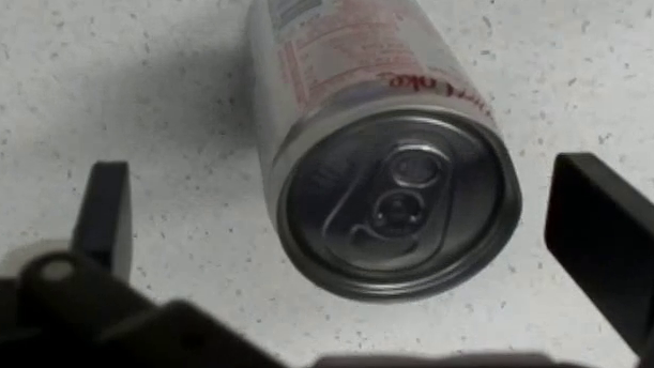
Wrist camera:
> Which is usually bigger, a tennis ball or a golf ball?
A tennis ball.
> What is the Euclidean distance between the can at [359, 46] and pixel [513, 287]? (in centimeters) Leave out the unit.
18.4
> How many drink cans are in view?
Just one.
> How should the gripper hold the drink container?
Gently around its sides, without crushing it.
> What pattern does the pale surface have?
It is scattered with small darker flecks.
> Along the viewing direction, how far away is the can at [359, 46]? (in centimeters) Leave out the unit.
18.7
